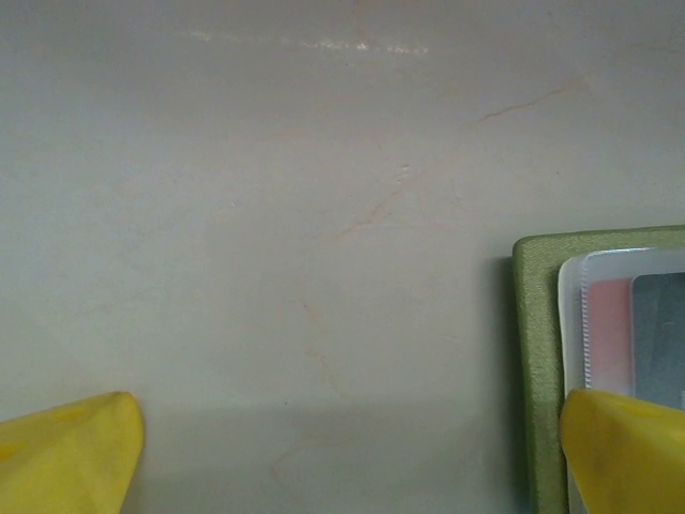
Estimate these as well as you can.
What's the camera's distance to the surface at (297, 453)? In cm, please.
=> 10.1 centimeters or so.
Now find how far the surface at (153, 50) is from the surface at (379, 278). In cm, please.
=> About 7.5 centimeters apart.
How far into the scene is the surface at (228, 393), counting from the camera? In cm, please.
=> Estimated at 9.8 centimeters.
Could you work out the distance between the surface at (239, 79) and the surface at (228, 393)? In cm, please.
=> approx 7.4 centimeters
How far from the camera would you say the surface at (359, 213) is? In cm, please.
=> Close to 10.3 centimeters.
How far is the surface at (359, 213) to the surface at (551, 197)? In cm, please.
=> My estimate is 5.3 centimeters.
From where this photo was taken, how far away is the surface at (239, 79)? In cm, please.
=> I'd estimate 9.8 centimeters.
